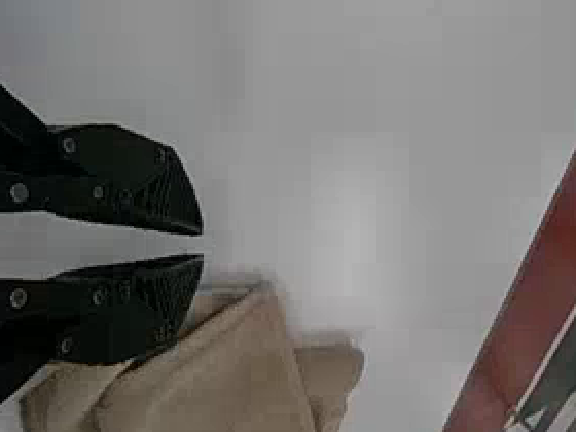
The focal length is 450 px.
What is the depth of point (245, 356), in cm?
35.0
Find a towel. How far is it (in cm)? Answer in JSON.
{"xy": [210, 416], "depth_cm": 36.7}
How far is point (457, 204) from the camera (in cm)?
40.7
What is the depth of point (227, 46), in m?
0.23
